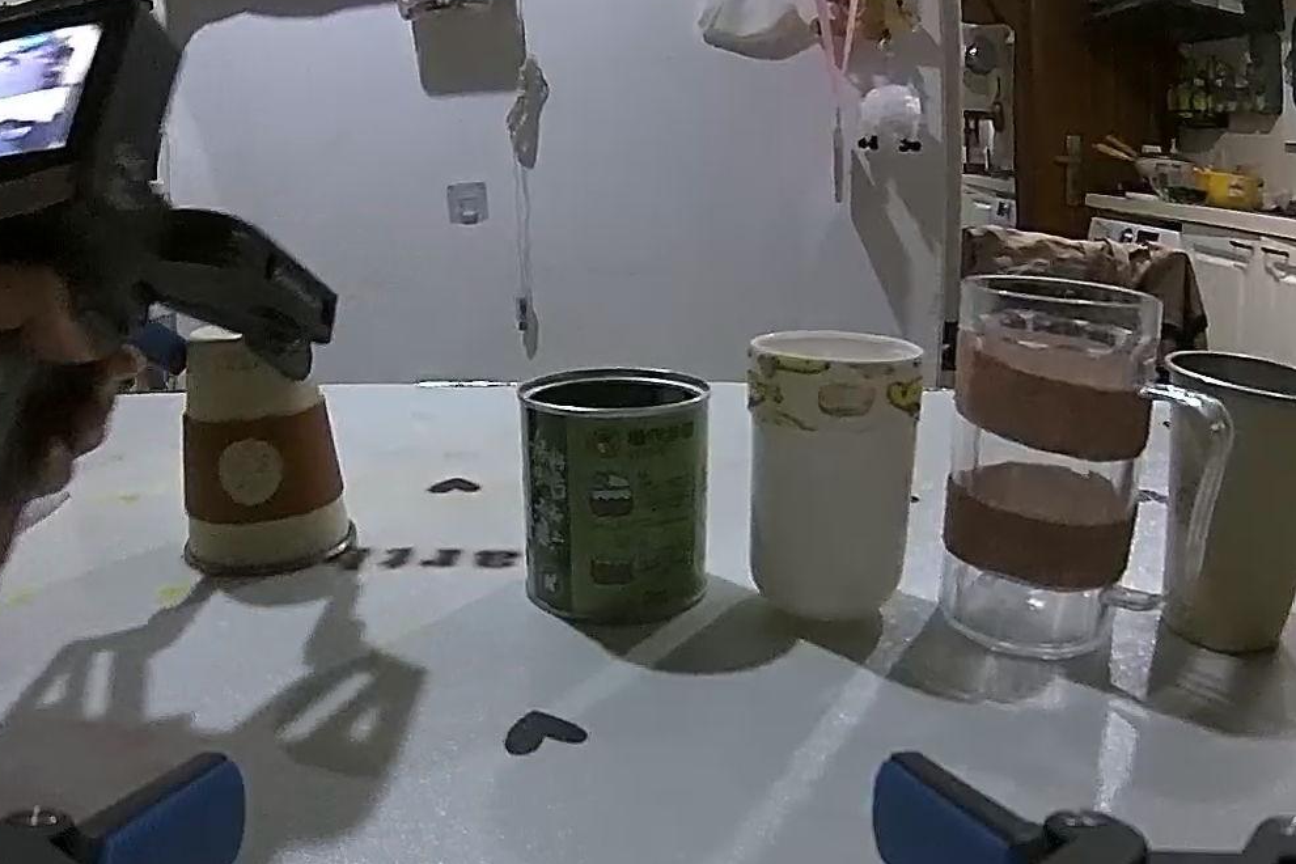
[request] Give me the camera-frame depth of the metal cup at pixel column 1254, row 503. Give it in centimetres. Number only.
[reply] 27.7
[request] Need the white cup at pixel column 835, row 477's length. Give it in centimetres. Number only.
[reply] 11.0
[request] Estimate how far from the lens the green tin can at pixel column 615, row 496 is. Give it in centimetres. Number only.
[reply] 34.4
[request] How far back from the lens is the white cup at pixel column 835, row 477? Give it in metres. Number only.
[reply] 0.326
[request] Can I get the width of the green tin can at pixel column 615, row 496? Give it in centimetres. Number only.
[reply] 6.8
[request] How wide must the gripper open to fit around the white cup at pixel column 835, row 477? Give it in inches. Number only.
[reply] 2.3
